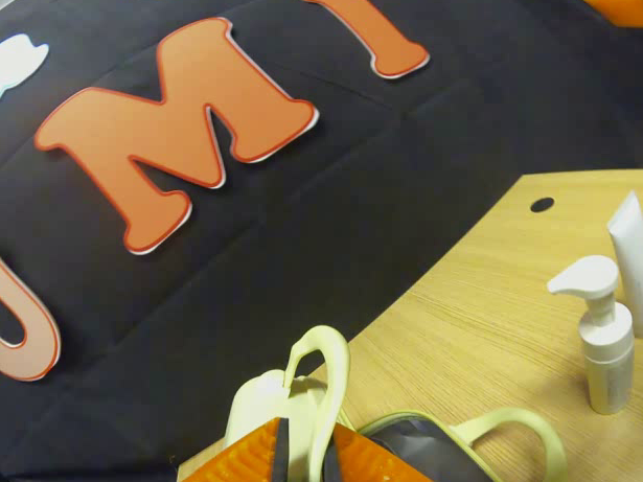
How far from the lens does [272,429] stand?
12.0 cm

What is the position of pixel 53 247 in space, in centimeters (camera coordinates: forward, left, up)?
(40.9, 42.4, 0.6)

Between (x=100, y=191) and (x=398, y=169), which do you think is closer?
(x=100, y=191)

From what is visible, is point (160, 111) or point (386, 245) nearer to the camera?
point (160, 111)

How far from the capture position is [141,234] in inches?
17.90

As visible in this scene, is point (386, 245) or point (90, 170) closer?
point (90, 170)

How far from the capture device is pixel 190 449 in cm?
54.2

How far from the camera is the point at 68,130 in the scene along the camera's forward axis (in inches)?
15.28

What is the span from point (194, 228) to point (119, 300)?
0.592 feet

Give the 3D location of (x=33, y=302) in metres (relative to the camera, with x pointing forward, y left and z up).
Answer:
(0.404, 0.489, -0.098)

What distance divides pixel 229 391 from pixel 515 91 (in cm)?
104.6

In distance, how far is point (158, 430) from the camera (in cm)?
51.3

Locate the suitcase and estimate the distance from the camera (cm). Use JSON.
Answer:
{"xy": [409, 453], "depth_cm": 27.9}

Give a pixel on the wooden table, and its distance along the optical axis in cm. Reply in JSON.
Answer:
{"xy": [499, 342], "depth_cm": 38.6}

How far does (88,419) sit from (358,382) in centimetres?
55.0

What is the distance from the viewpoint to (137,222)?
0.451 meters

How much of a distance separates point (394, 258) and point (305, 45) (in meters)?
0.479

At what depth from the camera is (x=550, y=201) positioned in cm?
57.3

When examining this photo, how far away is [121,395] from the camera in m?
0.476
